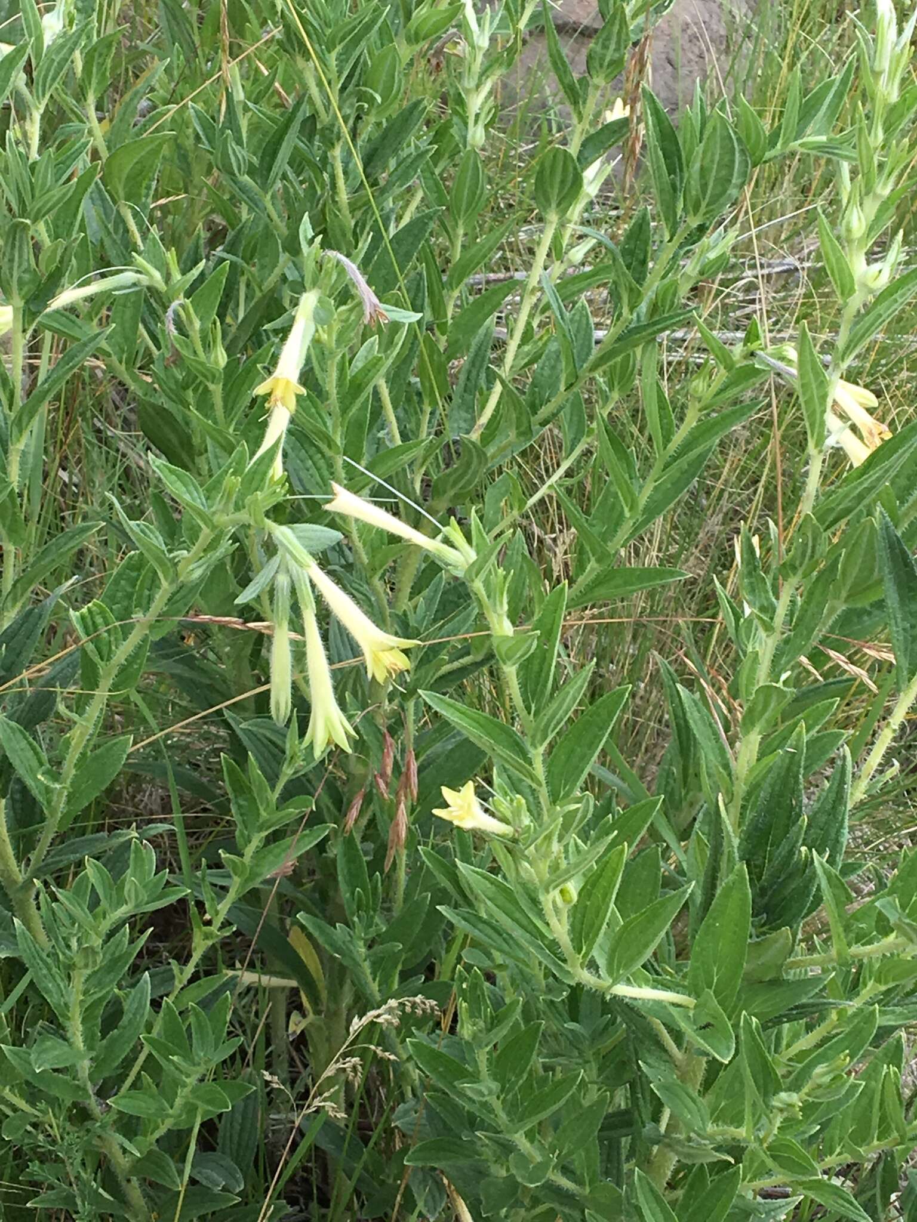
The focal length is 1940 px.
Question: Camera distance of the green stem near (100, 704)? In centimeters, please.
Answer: Looks like 68 centimeters.

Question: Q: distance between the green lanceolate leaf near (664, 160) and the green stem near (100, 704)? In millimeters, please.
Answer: The distance is about 300 millimeters.

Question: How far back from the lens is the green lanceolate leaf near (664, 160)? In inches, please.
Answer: The depth is 30 inches.

